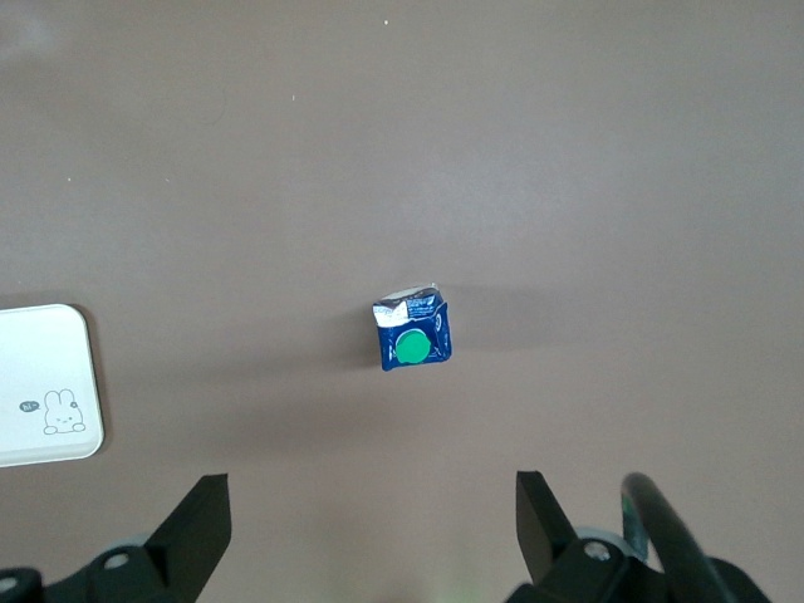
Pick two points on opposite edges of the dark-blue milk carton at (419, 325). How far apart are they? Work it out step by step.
True size ~ 7.0 cm
Opposite edges: (378, 332), (447, 321)
Size in the image = sqrt((447 - 378)**2 + (332 - 321)**2) = 70 px
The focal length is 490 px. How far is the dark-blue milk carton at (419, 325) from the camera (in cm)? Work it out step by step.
Distance from the camera = focal length * true size / size in the image = 490 * 7.0 / 70 = 49.0 cm
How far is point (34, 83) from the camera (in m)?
0.645
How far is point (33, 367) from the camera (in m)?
0.676
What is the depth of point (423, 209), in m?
0.654
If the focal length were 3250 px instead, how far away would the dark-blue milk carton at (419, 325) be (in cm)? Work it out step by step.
Distance from the camera = focal length * true size / size in the image = 3250 * 7.0 / 70 = 325.0 cm
